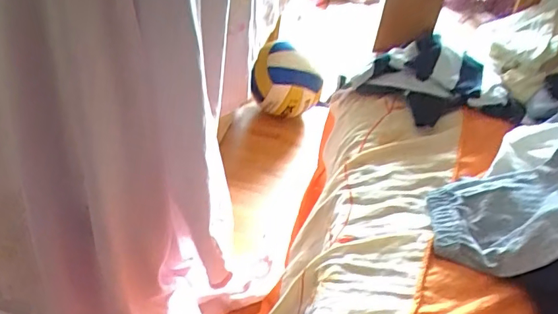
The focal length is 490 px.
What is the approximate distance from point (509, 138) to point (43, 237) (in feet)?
1.876

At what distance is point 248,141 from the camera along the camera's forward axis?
1.193 metres

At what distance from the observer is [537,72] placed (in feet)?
2.201

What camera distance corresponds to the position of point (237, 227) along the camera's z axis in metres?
0.987

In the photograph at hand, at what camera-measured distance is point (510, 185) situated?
533 mm

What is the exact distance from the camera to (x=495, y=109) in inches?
25.97

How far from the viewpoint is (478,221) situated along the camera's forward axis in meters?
0.505

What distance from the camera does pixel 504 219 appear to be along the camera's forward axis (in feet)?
1.637

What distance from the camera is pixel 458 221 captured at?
1.642 ft

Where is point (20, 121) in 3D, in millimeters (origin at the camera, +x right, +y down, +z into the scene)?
(-273, -38, 514)

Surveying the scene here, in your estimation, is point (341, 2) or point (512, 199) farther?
point (341, 2)

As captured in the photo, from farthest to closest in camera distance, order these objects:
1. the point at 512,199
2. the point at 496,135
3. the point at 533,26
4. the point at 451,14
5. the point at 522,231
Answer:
the point at 451,14 > the point at 533,26 > the point at 496,135 > the point at 512,199 > the point at 522,231

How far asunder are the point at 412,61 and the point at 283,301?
0.364 meters

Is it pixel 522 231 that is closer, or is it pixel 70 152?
pixel 522 231

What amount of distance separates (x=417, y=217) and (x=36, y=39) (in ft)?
1.376

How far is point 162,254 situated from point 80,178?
0.555 ft

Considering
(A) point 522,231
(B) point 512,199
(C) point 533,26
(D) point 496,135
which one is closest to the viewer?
(A) point 522,231

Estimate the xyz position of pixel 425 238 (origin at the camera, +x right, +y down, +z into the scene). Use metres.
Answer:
(0.147, 0.081, 0.487)

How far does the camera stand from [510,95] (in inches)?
26.17

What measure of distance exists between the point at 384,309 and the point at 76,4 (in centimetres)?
39.3

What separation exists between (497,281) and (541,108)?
29.3 centimetres

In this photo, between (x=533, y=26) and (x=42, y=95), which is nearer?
(x=42, y=95)

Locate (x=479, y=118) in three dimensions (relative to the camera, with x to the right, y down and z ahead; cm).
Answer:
(27.0, -5.2, 65.7)
